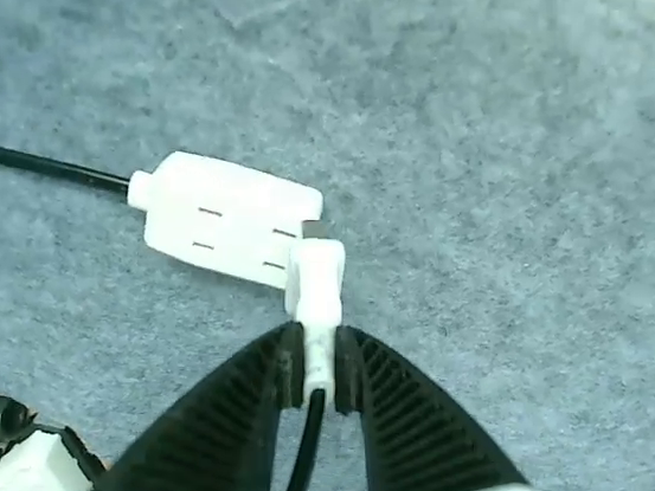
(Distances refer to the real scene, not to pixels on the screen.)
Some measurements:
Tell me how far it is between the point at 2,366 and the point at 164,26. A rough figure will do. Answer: 15cm
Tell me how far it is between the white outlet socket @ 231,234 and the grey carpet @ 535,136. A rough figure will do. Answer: 9cm
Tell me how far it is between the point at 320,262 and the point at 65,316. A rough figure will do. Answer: 11cm
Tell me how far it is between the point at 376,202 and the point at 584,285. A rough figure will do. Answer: 8cm
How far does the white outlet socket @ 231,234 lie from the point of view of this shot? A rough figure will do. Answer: 16cm
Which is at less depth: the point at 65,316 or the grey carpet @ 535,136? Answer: the grey carpet @ 535,136
